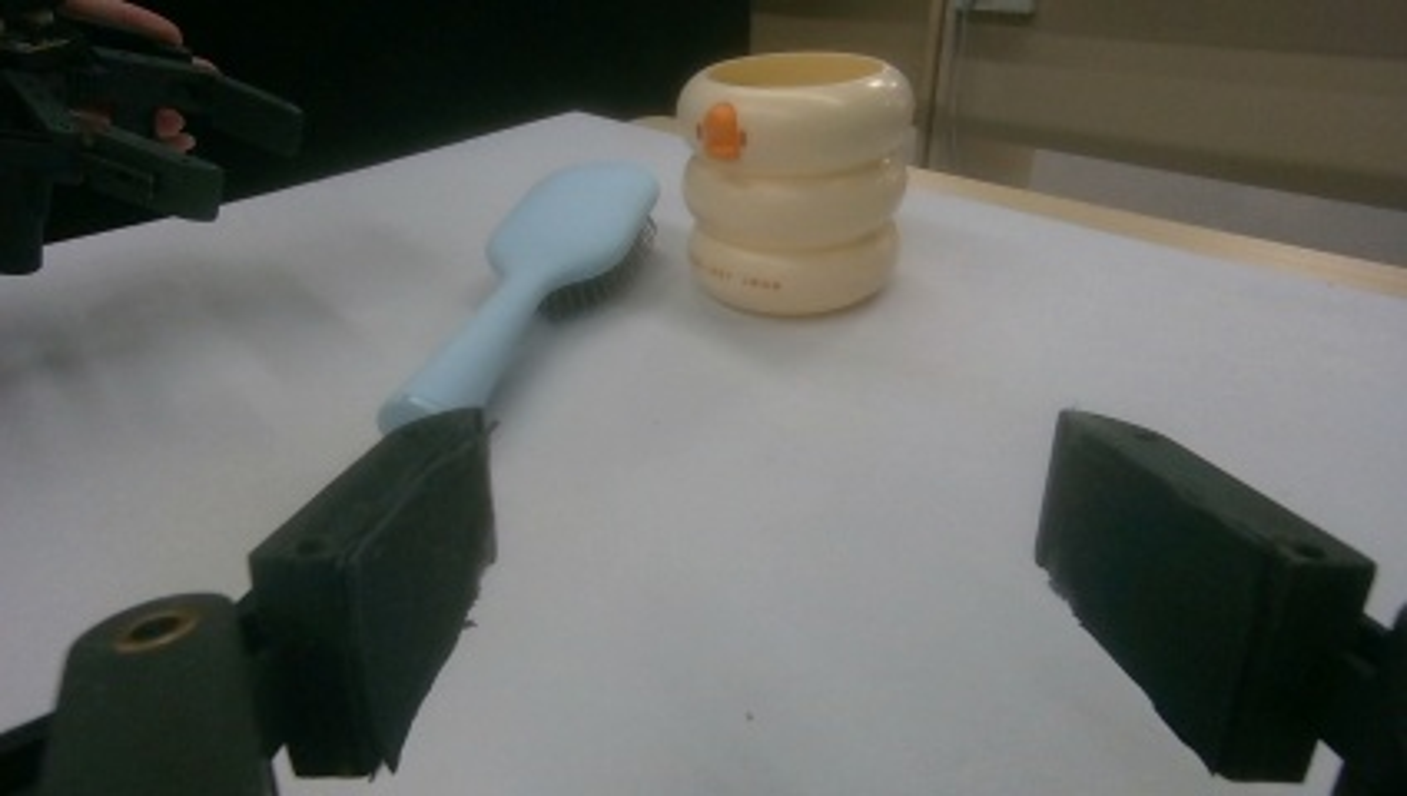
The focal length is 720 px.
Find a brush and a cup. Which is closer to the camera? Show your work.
Brush: pixel (569, 240), depth: about 33.5 cm
Cup: pixel (794, 117), depth: about 28.6 cm
Comparison: 28.6 < 33.5
Closer: cup
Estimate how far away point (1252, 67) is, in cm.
127.7
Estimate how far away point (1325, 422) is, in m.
0.257
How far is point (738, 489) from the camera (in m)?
0.242
